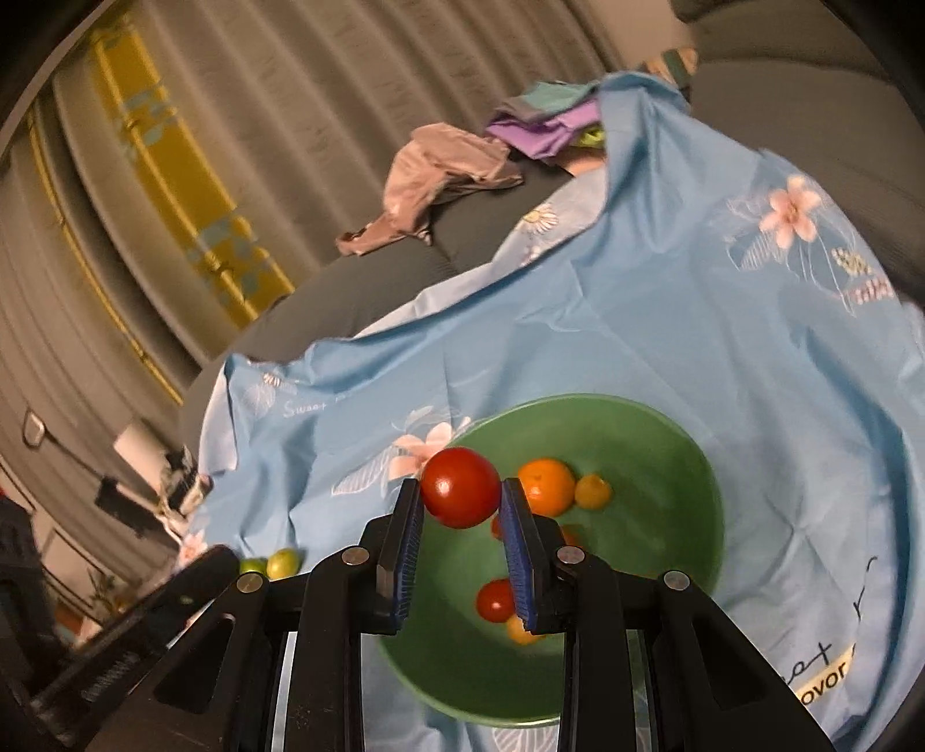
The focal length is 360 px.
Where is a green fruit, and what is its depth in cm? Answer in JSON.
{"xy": [284, 562], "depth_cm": 33.7}
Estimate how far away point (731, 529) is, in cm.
17.0
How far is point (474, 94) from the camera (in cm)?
79.4
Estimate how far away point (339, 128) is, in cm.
76.7
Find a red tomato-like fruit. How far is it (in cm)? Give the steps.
Location: (461, 486)
Edge pixels: (430, 458), (488, 516)
Size in pixels = √((488 - 430)² + (516 - 458)²) = 82 px
True size ≈ 2.7 cm
Distance from the camera = focal length × true size / size in pixels = 360 × 2.7 / 82 = 11.9 cm
